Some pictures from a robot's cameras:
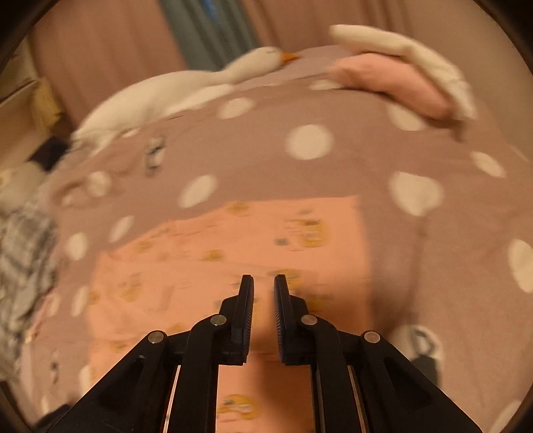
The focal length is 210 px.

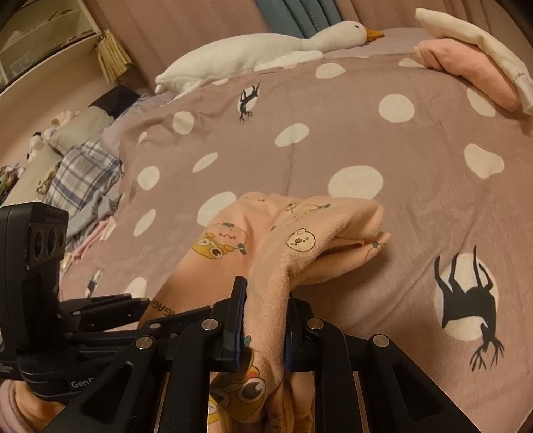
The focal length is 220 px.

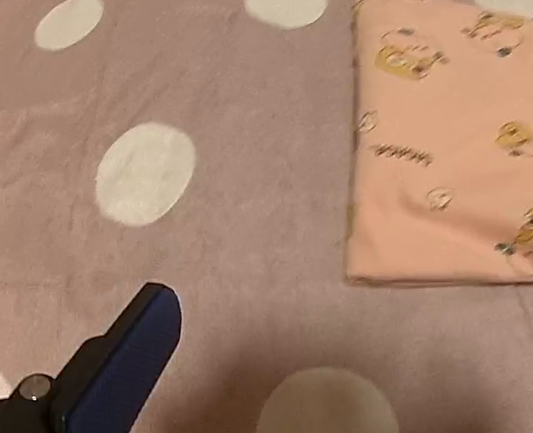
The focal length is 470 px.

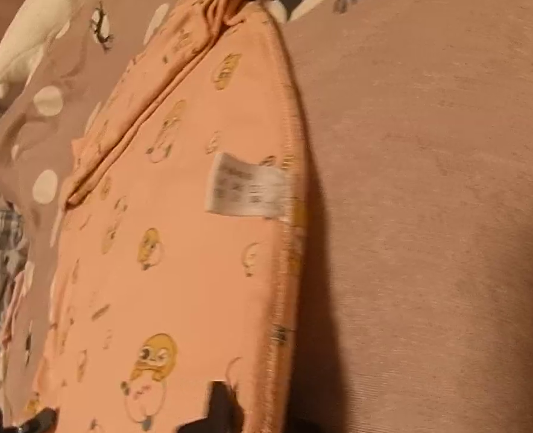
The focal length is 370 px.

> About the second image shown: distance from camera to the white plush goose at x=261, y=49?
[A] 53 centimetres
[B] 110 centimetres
[A]
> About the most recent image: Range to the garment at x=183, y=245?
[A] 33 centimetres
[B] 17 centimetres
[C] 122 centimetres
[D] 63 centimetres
[B]
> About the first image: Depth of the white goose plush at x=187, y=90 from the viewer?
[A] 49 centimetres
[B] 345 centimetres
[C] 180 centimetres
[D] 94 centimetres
[A]
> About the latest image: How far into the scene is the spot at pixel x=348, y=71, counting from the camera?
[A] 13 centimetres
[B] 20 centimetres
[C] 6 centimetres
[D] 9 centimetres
[A]
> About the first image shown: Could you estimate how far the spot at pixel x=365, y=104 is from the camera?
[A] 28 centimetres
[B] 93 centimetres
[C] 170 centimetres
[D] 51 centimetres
[A]
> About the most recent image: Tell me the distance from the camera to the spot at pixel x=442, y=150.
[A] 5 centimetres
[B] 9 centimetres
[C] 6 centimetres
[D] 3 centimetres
[B]
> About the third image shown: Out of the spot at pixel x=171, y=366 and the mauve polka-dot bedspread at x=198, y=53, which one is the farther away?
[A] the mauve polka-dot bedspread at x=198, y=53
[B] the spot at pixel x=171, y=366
[A]
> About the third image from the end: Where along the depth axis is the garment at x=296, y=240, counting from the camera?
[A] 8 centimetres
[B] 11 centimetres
[B]
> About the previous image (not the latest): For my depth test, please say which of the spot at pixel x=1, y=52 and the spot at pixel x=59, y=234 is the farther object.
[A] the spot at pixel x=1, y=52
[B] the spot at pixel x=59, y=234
[A]
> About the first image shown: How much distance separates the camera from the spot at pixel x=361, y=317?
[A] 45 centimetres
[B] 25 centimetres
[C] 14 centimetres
[C]
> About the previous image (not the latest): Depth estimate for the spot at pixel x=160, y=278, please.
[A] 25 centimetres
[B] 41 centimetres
[A]
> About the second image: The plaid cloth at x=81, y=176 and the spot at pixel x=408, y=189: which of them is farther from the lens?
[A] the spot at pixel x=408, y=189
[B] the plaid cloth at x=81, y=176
[B]
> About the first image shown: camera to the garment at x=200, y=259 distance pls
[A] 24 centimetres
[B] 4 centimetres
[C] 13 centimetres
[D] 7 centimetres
[A]
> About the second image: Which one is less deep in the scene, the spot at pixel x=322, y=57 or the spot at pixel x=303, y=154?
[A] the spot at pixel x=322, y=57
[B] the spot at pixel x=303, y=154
[B]
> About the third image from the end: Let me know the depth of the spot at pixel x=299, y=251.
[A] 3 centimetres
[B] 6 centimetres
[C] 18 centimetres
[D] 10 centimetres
[D]
